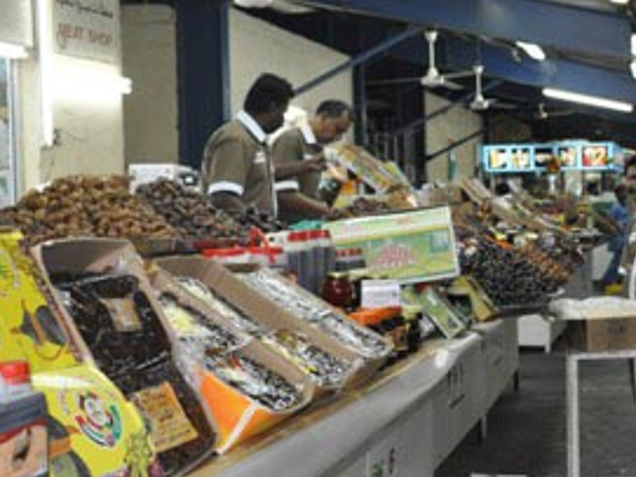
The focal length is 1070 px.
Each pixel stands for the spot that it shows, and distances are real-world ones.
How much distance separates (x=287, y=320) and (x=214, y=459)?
86 centimetres

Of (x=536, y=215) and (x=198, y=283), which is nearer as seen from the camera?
(x=198, y=283)

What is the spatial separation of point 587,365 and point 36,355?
7628 mm

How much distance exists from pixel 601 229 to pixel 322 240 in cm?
1074

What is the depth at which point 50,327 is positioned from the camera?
2189 millimetres

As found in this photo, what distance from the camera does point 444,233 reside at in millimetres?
4987

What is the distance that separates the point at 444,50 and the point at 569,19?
24.2 feet

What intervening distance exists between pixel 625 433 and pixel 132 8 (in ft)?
28.3

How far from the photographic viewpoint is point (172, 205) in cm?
417

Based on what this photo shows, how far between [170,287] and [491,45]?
1598cm

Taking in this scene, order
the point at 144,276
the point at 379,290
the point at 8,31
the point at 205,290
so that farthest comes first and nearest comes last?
the point at 8,31
the point at 379,290
the point at 205,290
the point at 144,276

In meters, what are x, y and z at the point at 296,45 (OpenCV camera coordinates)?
(-0.30, -2.82, 15.71)

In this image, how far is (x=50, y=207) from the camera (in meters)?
3.61

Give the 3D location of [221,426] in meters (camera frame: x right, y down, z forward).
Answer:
(-0.21, 0.43, 2.49)

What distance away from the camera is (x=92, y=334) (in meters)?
2.35

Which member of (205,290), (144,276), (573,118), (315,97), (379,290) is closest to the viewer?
(144,276)

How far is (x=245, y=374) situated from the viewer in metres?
2.76

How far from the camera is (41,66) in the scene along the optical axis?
32.7 feet

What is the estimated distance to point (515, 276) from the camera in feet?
20.2

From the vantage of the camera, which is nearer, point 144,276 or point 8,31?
point 144,276

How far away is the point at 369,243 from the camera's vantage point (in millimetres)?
4918

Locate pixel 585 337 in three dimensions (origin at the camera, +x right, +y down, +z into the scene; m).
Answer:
(1.19, 0.44, 4.67)
